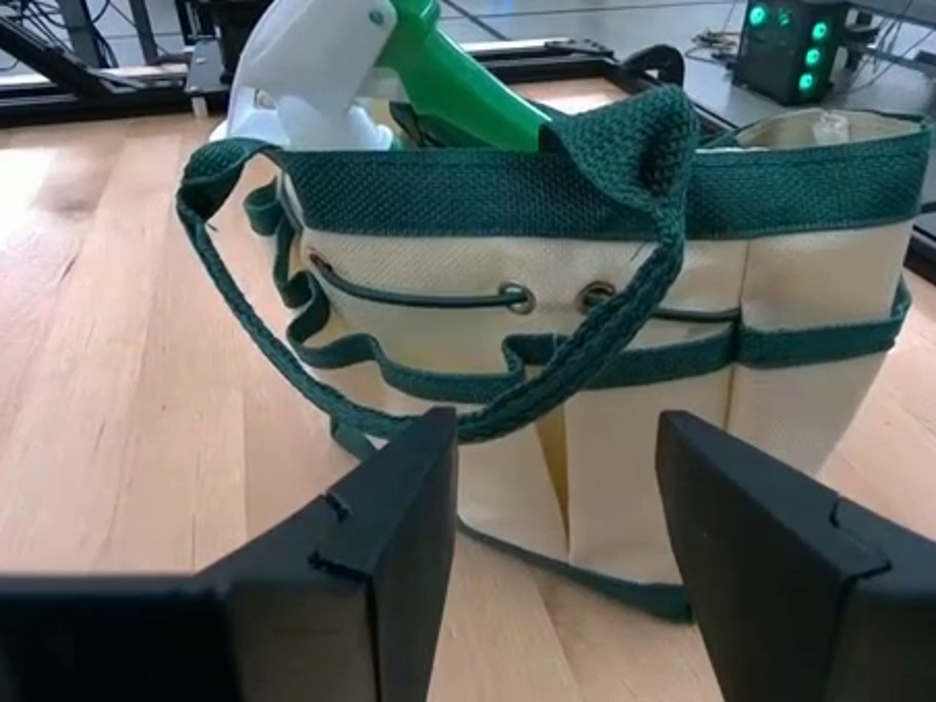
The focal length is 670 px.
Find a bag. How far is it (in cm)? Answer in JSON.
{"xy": [622, 276], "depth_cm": 15.4}
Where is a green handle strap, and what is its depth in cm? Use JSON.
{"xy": [636, 164], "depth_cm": 13.2}
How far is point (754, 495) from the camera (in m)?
0.074
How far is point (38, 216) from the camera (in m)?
0.456
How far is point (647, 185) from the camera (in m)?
0.132
